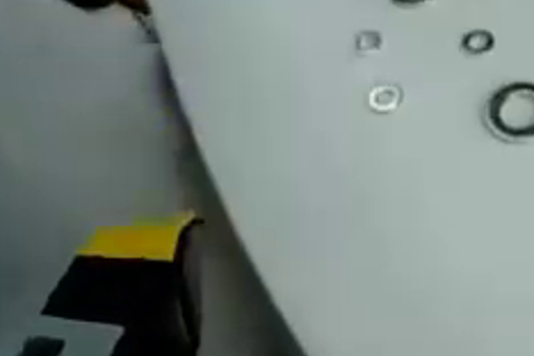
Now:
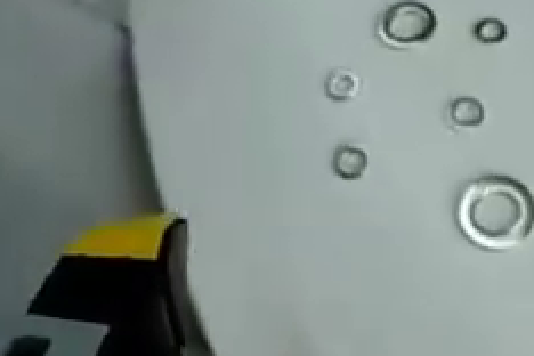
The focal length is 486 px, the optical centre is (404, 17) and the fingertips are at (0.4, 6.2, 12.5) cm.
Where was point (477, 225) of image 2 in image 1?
[504, 124]
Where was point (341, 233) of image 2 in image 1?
[380, 159]
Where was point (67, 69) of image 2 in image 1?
[104, 83]
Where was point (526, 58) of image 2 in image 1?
out of view
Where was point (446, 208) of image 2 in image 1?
[474, 117]
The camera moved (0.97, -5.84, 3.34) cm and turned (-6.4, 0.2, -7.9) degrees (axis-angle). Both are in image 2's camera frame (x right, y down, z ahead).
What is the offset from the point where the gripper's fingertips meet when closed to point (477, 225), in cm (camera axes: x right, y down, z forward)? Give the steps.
Same point in image 1: (504, 124)
Lens distortion: too large to triangulate
Depth ≈ 20.1 cm
Right of the camera ≈ 3.3 cm
Down from the camera ≈ 9.3 cm
From the fingertips = (right, down, depth) - fingertips = (3.3, 9.3, 20.1) - (0.4, 6.2, 12.5) = (2.9, 3.1, 7.6) cm
Would the fingertips close on that exact spot? no
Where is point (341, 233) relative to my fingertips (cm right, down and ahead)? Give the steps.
Same point in image 1: (380, 159)
Lens distortion: too large to triangulate
Depth ≈ 20.8 cm
Right of the camera ≈ -2.9 cm
Down from the camera ≈ 10.0 cm
From the fingertips = (right, down, depth) - fingertips = (-2.9, 10.0, 20.8) - (0.4, 6.2, 12.5) = (-3.3, 3.8, 8.3) cm
Would the fingertips close on that exact spot? no
